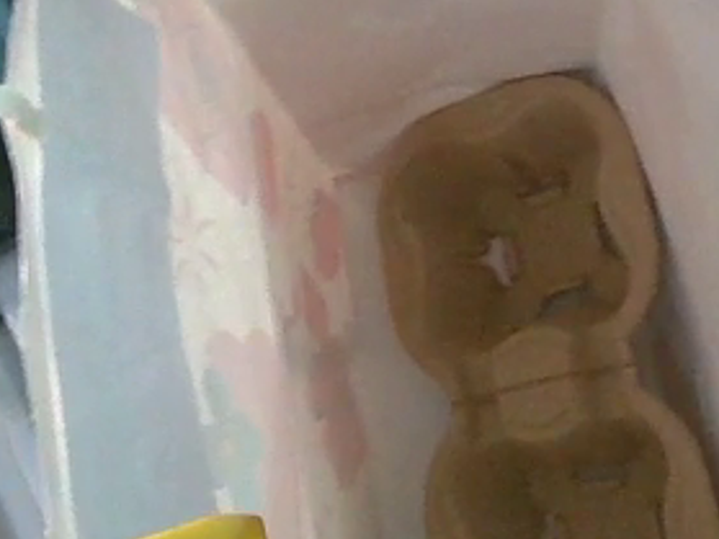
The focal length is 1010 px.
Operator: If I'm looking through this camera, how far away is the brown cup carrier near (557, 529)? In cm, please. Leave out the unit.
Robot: 37.1
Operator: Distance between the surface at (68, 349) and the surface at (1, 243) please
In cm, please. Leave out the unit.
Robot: 30.0
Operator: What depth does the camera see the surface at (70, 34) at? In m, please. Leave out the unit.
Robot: 0.177
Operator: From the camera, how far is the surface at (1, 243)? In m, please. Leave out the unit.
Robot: 0.440
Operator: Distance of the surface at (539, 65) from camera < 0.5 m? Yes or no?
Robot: Yes
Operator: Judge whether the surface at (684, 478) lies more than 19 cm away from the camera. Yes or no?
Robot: Yes
